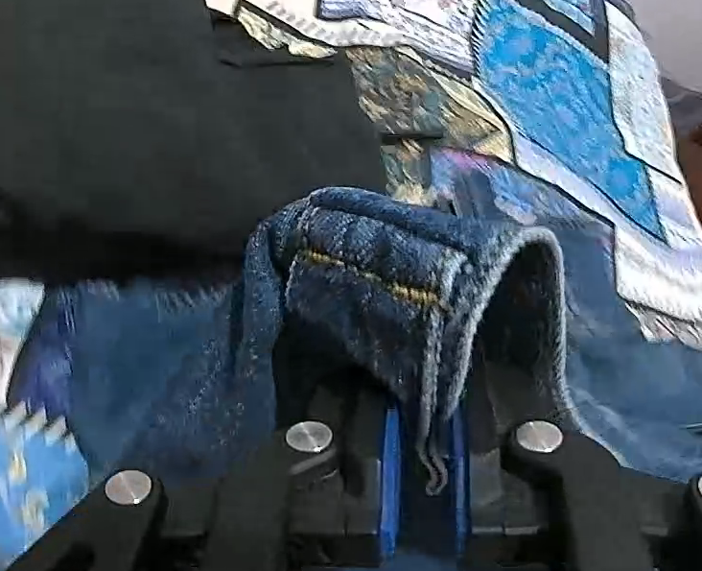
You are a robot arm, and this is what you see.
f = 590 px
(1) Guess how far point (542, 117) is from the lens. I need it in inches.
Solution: 22.4 inches
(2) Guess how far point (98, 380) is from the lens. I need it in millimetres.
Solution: 252 millimetres
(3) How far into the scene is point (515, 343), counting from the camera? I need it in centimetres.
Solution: 9.5 centimetres
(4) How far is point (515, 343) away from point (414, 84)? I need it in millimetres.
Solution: 380 millimetres
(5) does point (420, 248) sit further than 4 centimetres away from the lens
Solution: yep
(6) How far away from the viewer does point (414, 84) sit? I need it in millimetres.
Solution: 436 millimetres
